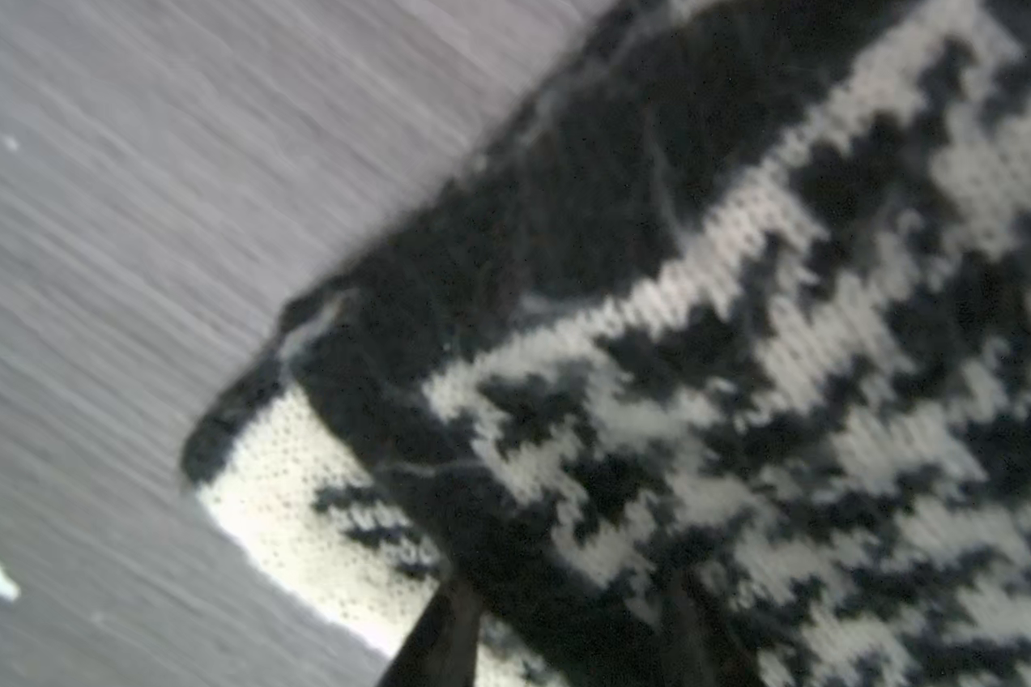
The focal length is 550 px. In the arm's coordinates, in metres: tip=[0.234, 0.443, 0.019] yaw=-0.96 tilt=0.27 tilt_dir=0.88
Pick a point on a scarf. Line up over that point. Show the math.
Scarf: pixel (842, 298)
Going straight down, the gripper lands at: (593, 591)
Gap right in the picture ≈ 0.035 m
Gap up in the picture ≈ 0.051 m
Picture right, in the arm's axes = (cos(yaw), sin(yaw)) = (cos(-0.96), sin(-0.96)) = (0.574, -0.819)
Picture up, in the arm's axes = (-sin(yaw), cos(yaw)) = (0.819, 0.574)
Move = gap right × picture right + gap up × picture up = 0.035 × (0.574, -0.819) + 0.051 × (0.819, 0.574) = (0.062, 0.001) m
Goal = tip + move = (0.234, 0.443) + (0.062, 0.001) = (0.296, 0.444) m
Length of the move = √(0.062² + 0.001²) = 0.062 m
Already lined up (within 0.02 m)? 0.062 ≥ 0.02, so no
